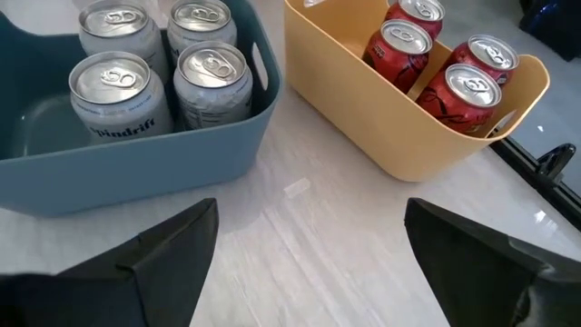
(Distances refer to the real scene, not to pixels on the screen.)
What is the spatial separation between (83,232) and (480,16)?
3.003m

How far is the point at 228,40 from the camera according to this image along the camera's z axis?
26.8 cm

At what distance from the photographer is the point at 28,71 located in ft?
0.950

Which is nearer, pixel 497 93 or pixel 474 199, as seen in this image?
pixel 497 93

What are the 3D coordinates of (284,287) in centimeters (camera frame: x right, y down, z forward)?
(-0.5, 11.9, 28.0)

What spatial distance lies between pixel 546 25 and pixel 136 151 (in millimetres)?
3130

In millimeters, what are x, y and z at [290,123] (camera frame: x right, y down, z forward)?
(1, -51, 383)

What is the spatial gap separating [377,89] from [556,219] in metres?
0.298

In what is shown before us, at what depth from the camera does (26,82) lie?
0.294 metres

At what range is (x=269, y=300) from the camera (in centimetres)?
27.3

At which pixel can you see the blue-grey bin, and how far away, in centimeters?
(137, 183), 24.2 centimeters

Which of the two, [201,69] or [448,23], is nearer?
[201,69]

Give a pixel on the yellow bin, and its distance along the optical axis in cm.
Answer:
(381,119), 30.4 cm

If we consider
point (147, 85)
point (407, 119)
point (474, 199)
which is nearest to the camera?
point (147, 85)

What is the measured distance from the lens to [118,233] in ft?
0.928

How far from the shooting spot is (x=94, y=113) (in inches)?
7.63

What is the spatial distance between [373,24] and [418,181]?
248mm

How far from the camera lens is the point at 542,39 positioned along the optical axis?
91.54 inches

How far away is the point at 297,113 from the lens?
1.288ft
